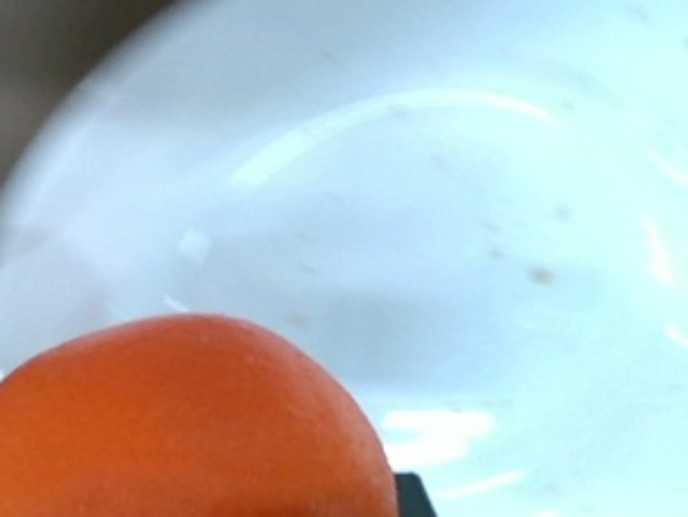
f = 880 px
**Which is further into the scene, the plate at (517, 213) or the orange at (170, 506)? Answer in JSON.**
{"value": "plate"}

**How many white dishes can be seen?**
There is one white dish.

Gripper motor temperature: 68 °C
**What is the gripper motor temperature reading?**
The gripper motor temperature is 68 °C.

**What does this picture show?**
A smooth, rounded orange object is in front of a shiny white dish with a few small brownish specks on it.

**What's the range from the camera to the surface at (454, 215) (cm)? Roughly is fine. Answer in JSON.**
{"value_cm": 23}

